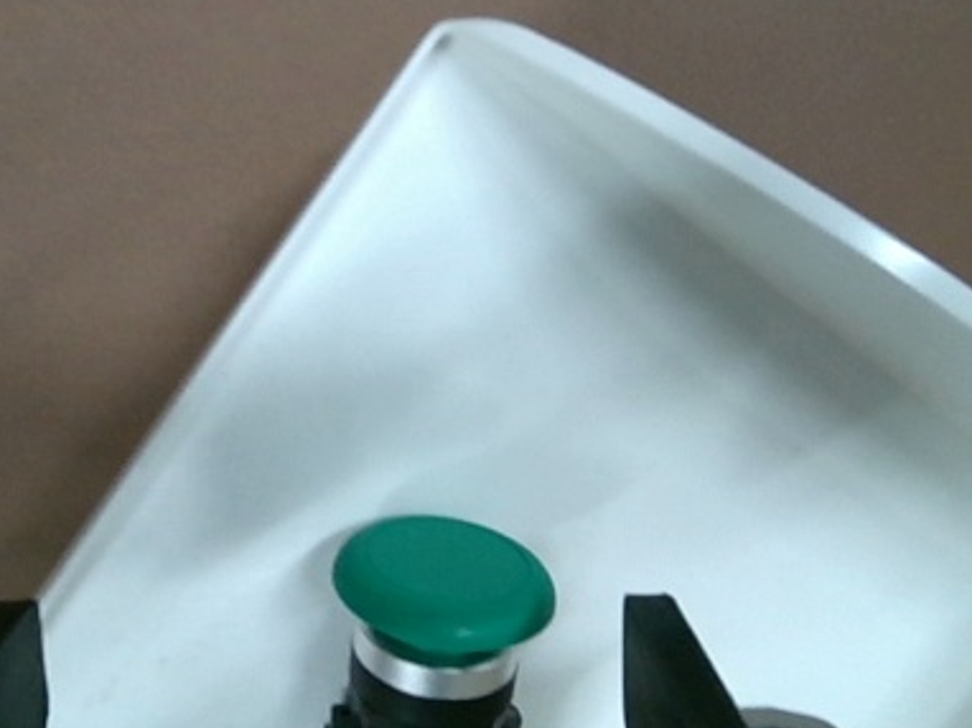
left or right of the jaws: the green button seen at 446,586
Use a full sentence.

To bring the tool in line with the green button seen at 446,586, nudge it right.

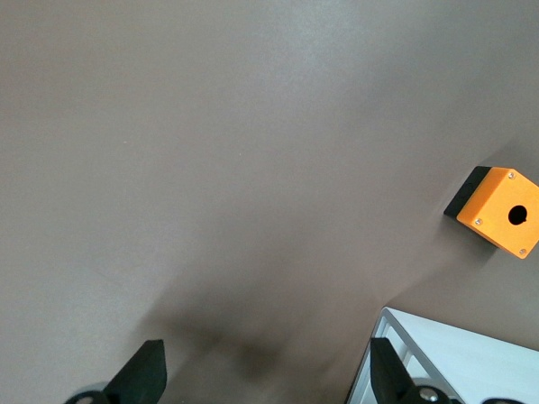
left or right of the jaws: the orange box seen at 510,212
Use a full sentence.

To bring the tool in line with the orange box seen at 510,212, nudge it right.

